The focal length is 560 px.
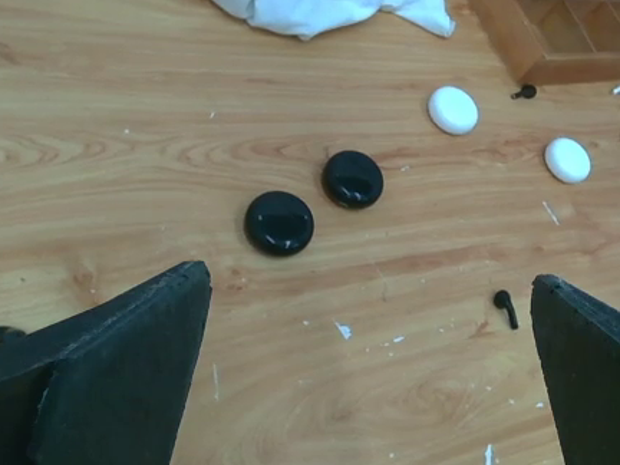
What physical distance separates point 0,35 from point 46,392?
40.2cm

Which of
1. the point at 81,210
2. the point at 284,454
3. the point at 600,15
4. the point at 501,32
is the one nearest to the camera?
the point at 284,454

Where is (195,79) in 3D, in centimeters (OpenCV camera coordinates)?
(-8.9, -12.0, 44.5)

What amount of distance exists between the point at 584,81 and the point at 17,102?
57.8 cm

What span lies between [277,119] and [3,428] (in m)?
0.40

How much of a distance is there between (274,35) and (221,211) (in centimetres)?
18.6

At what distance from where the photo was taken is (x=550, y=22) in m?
0.62

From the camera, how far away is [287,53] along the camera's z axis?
0.49 metres

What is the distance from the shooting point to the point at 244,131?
0.44 metres

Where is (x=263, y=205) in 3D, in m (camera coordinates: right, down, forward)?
(-0.032, -0.019, 0.395)

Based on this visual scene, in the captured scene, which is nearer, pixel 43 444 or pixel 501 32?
pixel 43 444

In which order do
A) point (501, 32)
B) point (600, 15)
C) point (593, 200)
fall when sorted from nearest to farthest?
point (593, 200)
point (501, 32)
point (600, 15)

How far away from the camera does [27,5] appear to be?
1.390ft

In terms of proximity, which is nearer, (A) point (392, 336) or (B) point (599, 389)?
(B) point (599, 389)

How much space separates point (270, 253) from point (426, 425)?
16.0cm

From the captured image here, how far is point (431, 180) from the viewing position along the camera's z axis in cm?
48.1

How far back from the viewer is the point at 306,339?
0.38 metres

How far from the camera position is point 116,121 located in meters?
0.41

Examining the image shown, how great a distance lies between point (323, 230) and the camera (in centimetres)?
42.4

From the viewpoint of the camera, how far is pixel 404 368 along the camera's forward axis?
39.6 cm

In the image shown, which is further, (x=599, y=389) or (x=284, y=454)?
(x=284, y=454)

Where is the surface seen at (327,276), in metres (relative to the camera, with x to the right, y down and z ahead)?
(0.014, 0.031, 0.408)

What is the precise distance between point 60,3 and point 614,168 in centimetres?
55.0
